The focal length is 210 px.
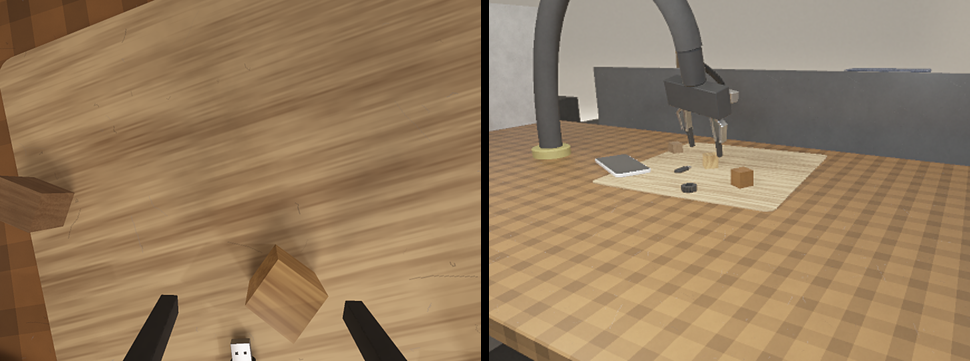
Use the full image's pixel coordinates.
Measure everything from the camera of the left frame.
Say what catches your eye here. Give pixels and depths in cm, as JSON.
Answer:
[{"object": "block", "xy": [32, 203], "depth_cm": 13.1}, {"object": "cube", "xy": [285, 293], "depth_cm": 10.5}]

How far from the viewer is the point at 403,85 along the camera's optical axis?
12.9cm

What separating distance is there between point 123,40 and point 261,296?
191mm

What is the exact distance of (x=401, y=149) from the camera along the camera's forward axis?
0.128 m

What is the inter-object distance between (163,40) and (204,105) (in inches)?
2.21

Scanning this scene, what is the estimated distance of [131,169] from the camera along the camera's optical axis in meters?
0.149

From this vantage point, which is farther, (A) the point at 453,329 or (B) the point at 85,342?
(B) the point at 85,342

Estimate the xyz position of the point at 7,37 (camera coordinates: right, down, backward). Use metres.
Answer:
(-0.183, -0.112, -0.167)

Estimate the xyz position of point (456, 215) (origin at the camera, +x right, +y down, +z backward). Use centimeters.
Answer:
(12.6, 2.0, -12.3)

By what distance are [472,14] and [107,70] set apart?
237 mm

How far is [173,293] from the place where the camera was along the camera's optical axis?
5.58 inches

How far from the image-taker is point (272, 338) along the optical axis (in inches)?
5.24

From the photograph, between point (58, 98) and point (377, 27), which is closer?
point (377, 27)

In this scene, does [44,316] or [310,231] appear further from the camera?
[44,316]

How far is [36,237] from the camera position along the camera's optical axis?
0.510 feet

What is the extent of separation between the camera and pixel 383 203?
0.128 m

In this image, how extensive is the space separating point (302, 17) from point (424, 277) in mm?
178

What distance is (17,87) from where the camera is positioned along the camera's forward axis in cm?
16.2
